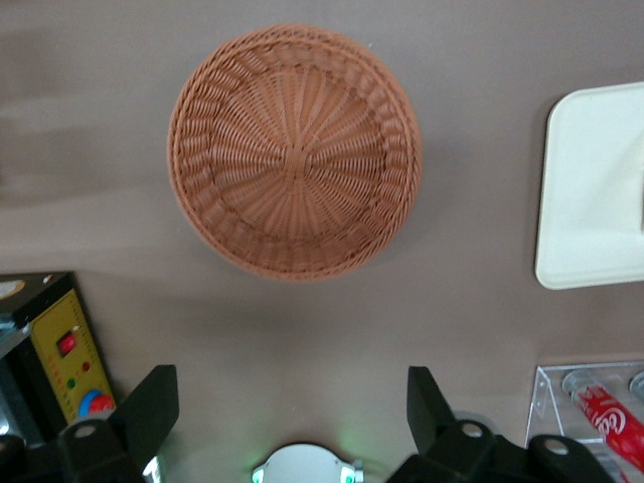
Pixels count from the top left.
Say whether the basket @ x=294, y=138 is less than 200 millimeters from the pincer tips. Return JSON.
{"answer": false}
